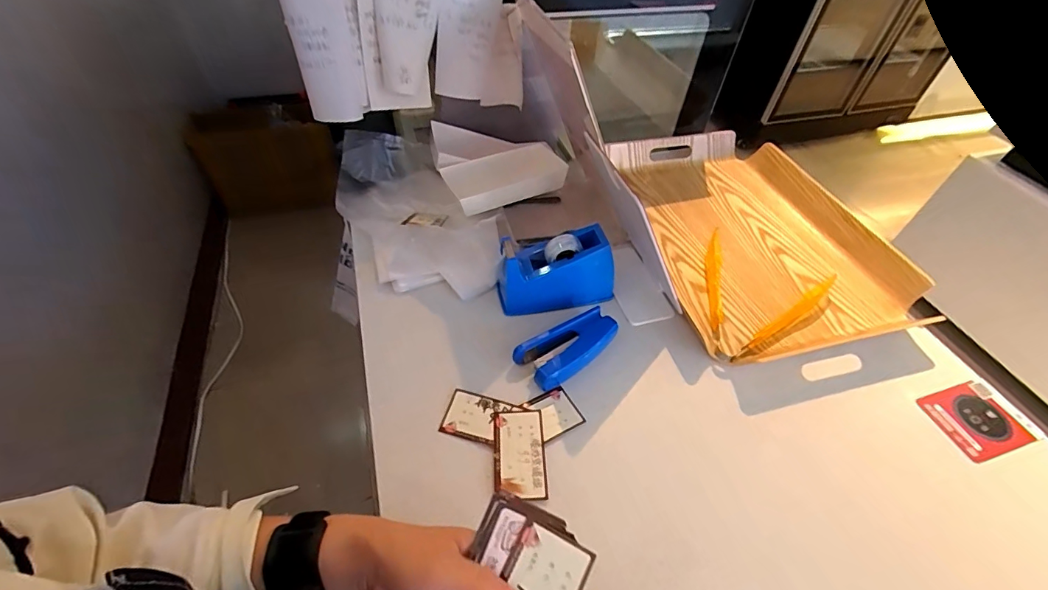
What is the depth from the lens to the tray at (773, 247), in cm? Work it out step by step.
Edges: (605, 146), (943, 319)
Actual size across the view ≈ 53.8 cm
Size in pixels = sqrt((943 - 605)^2 + (319 - 146)^2) = 380 px
Focal length ≈ 450 px
Distance from the camera = focal length * actual size / size in pixels = 450 * 53.8 / 380 = 63.7 cm
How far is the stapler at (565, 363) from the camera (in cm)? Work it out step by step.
Edges: (516, 364), (612, 317)
Actual size across the view ≈ 12.0 cm
Size in pixels = sqrt((612 - 516)^2 + (364 - 317)^2) = 107 px
Distance from the camera = focal length * actual size / size in pixels = 450 * 12.0 / 107 = 50.5 cm
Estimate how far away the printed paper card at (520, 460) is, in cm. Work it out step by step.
Edges: (517, 411), (524, 499)
Actual size across the view ≈ 8.7 cm
Size in pixels = sqrt((524 - 517)^2 + (499 - 411)^2) = 88 px
Distance from the camera = focal length * actual size / size in pixels = 450 * 8.7 / 88 = 44.5 cm
